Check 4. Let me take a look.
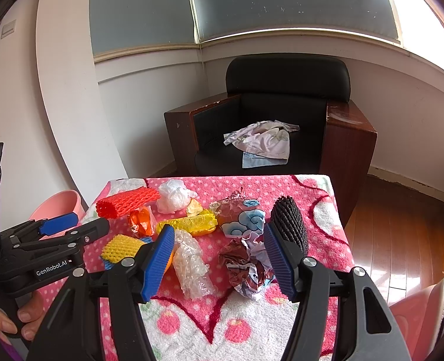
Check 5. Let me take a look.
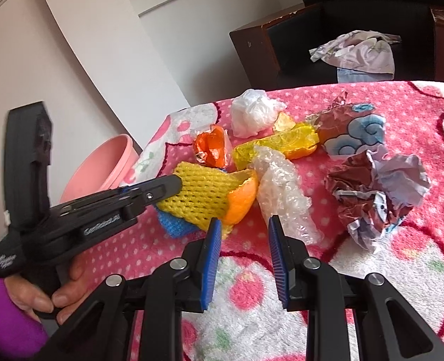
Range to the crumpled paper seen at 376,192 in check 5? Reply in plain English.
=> The crumpled paper seen at 376,192 in check 5 appears at a camera distance of 122 mm.
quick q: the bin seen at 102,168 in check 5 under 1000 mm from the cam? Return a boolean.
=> True
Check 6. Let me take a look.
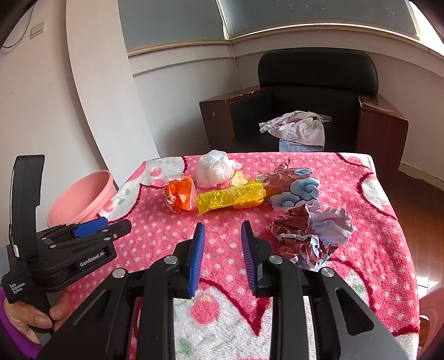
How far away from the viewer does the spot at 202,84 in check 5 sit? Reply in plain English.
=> The distance between the lens and the spot at 202,84 in check 5 is 1129 mm.
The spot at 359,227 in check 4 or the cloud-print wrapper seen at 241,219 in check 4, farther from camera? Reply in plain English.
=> When the spot at 359,227 in check 4 and the cloud-print wrapper seen at 241,219 in check 4 are compared by camera distance, the farther is the spot at 359,227 in check 4.
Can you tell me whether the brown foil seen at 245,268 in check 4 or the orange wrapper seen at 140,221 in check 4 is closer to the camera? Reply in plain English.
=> Checking the brown foil seen at 245,268 in check 4 against the orange wrapper seen at 140,221 in check 4, the one with less depth is the brown foil.
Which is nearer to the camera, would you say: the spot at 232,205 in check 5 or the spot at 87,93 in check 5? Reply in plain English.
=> Depth-wise, of the spot at 232,205 in check 5 and the spot at 87,93 in check 5, the nearer is the spot at 232,205 in check 5.
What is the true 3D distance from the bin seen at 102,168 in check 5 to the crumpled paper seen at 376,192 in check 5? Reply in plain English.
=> The bin seen at 102,168 in check 5 and the crumpled paper seen at 376,192 in check 5 are 568 mm apart.
